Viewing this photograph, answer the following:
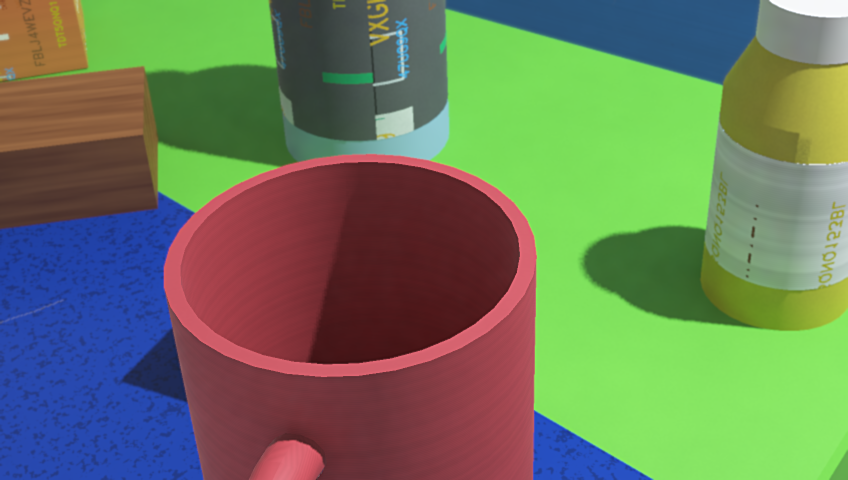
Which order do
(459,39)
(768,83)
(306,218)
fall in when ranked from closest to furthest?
(306,218), (768,83), (459,39)

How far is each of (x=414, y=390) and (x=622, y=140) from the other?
0.255 m

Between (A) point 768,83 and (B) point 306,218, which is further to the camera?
(A) point 768,83

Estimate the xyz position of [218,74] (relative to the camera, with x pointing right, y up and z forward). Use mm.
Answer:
(-82, 66, 493)

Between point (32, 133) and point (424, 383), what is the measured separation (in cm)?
24.3

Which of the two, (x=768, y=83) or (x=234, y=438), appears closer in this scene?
(x=234, y=438)

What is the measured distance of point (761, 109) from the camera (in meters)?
0.319

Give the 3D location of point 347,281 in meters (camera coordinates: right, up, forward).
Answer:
(-0.017, -0.009, 0.268)

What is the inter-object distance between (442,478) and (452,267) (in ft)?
0.181

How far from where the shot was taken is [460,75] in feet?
1.588

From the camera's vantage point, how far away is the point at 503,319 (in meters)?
0.208

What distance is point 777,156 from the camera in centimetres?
32.1

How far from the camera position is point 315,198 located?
0.254 m

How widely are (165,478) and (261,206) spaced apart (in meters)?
0.100

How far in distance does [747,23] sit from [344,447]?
0.467 metres

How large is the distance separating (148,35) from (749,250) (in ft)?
0.955

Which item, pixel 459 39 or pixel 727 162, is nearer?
pixel 727 162

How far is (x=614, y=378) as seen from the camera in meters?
0.338

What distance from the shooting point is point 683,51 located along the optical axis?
64.6cm

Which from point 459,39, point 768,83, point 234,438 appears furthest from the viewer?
point 459,39

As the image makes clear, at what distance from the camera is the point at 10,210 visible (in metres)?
0.405

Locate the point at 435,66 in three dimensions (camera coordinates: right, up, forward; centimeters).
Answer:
(0.4, 5.9, 41.7)

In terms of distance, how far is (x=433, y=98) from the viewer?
1.387 ft
